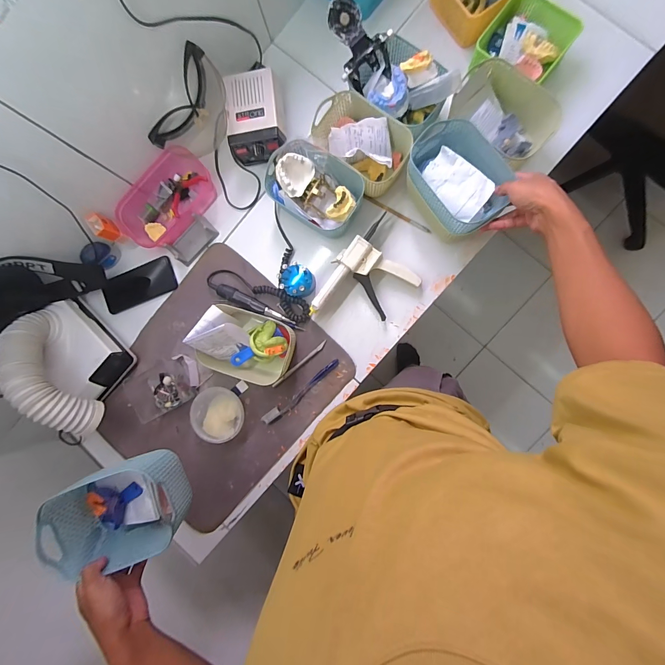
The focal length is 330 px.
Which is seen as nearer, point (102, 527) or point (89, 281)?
point (102, 527)

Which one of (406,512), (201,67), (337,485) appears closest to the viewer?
(406,512)

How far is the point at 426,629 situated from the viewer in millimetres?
172

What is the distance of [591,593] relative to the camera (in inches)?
6.27

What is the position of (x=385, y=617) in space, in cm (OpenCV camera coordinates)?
(3.0, 16.0, 18.6)

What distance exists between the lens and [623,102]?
2.952 ft

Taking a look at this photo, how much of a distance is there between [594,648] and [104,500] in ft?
1.836

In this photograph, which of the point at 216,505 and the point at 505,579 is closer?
the point at 505,579

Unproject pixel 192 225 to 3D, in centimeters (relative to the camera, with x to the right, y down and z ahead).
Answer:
(-28.7, -21.8, 67.6)

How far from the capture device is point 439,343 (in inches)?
53.50

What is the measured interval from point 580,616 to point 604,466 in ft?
0.323

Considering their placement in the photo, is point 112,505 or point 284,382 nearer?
point 112,505

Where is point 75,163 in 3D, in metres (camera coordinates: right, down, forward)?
(-0.425, -0.280, 0.547)

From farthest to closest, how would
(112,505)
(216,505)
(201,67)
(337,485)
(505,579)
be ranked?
(216,505), (201,67), (112,505), (337,485), (505,579)

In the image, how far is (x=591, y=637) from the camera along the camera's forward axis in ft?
0.483

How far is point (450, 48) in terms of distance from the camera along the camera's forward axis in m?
0.626

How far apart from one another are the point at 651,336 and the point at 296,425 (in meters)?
0.541

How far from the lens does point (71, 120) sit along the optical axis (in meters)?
0.518

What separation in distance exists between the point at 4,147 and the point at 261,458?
2.073 ft

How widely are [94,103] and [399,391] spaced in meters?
0.669

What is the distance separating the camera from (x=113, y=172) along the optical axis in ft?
1.981

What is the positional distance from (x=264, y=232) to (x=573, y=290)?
0.528 m

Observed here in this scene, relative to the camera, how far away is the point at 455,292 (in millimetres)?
1376
